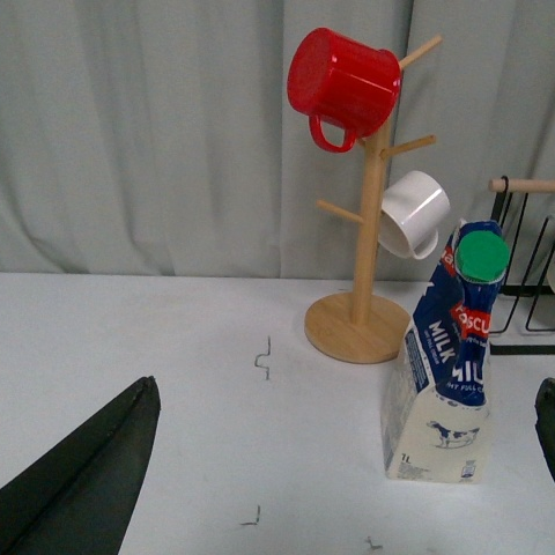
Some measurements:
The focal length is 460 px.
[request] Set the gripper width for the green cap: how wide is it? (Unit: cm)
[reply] 3.0 cm.
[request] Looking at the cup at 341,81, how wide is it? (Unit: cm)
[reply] 8.9 cm.
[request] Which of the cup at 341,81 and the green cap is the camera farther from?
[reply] The cup.
